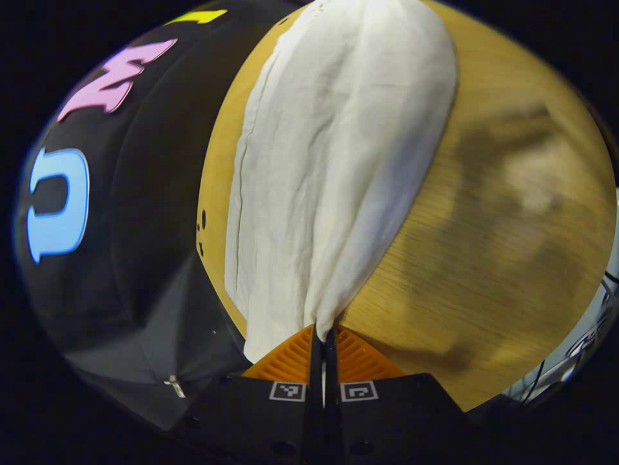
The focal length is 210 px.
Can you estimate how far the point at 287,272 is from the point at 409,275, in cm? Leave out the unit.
10.7
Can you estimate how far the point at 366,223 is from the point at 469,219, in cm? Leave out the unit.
6.0
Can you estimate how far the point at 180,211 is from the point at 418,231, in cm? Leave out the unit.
59.3
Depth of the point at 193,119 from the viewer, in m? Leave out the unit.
0.427
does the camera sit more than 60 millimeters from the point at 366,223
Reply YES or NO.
YES.
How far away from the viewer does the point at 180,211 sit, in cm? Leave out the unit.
50.5
